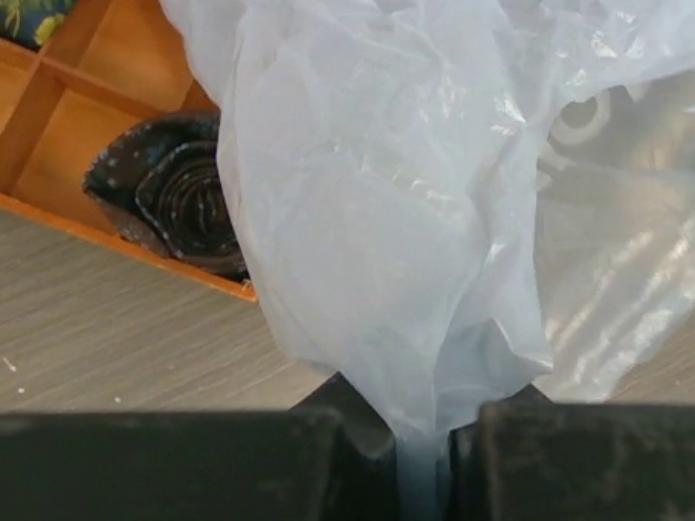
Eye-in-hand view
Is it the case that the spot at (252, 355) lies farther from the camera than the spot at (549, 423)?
yep
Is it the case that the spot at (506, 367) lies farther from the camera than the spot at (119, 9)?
nope
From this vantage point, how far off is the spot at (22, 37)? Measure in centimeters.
about 41.5 centimeters
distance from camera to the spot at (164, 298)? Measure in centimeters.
about 45.4 centimeters
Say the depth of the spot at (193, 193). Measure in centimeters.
about 42.7 centimeters
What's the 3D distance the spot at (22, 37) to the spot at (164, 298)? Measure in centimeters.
about 17.9 centimeters
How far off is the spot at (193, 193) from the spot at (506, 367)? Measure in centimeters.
about 35.4 centimeters
